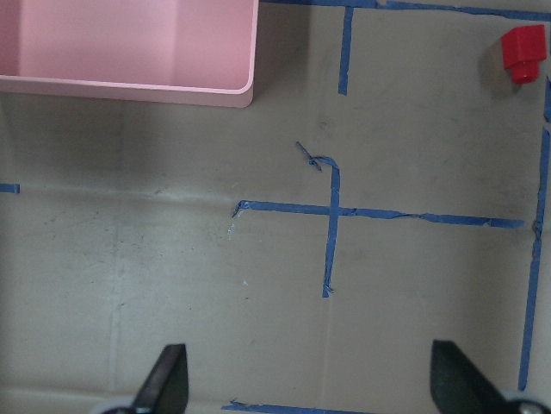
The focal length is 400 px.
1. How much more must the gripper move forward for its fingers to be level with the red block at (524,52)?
29.2 centimetres
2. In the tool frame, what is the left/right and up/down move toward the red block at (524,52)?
Right: 25.4 centimetres, up: 19.3 centimetres
